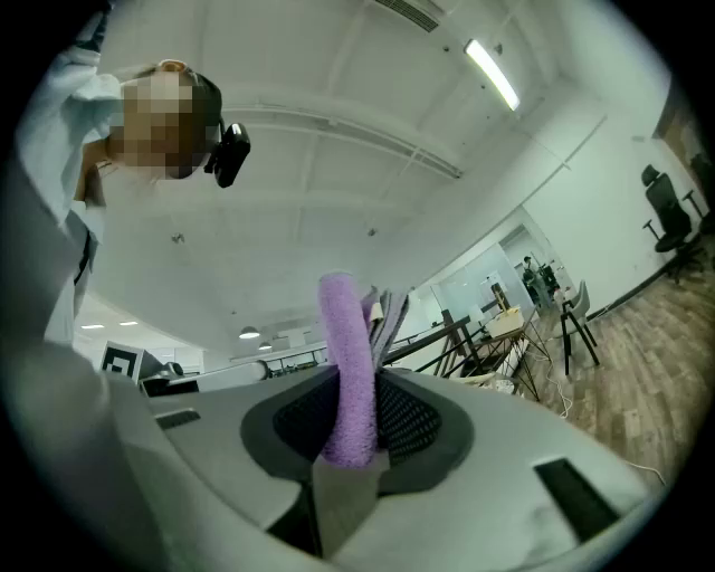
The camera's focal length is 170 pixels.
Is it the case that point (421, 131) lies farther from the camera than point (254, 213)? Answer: no
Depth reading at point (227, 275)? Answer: Along the camera's viewing axis, point (227, 275) is 3.41m out.
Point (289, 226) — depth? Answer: The camera sees point (289, 226) at a depth of 2.99m.
